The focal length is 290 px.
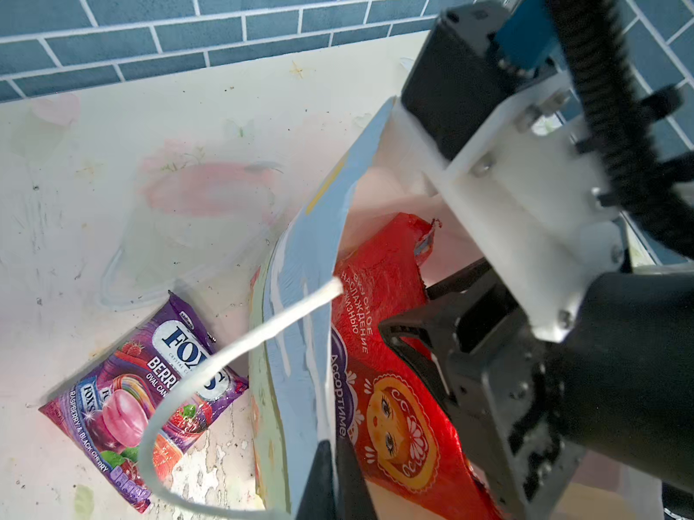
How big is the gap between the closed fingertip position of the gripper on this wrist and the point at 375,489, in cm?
13.5

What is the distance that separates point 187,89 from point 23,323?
343 mm

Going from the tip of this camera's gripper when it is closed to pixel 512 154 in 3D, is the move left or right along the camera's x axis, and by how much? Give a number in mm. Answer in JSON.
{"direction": "right", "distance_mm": 46}

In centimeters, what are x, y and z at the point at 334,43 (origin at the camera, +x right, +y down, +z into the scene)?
(-2.4, -35.7, 53.9)

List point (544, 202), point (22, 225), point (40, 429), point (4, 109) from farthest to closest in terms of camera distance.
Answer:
point (4, 109)
point (22, 225)
point (40, 429)
point (544, 202)

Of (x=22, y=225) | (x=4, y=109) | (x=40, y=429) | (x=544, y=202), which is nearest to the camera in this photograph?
(x=544, y=202)

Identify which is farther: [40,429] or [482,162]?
[40,429]

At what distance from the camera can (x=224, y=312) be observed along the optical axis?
341mm

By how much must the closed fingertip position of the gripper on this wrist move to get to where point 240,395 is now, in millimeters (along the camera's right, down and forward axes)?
(-112, 82, 210)

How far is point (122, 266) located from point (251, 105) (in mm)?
277

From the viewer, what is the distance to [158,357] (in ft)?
0.94

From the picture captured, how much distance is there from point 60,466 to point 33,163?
1.075ft

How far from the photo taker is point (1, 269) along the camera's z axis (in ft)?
0.99

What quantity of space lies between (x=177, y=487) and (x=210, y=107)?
449 mm

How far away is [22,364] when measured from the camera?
0.28m

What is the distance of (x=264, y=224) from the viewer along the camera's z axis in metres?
0.39

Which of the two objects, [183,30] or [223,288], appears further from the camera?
[183,30]

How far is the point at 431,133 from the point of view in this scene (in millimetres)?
88

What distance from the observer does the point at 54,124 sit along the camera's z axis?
1.202ft

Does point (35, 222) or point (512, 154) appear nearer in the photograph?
point (512, 154)

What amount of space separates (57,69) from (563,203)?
1.882 ft

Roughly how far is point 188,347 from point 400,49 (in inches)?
22.68

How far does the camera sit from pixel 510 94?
0.242 feet

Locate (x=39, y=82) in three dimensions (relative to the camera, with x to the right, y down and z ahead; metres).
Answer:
(-0.406, -0.219, 0.382)

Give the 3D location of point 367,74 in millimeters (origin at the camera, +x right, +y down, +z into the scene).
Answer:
(33, -294, 519)

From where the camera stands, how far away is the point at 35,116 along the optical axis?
36.4 cm

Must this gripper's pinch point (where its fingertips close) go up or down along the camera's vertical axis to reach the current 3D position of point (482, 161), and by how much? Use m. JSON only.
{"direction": "up", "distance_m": 0.080}
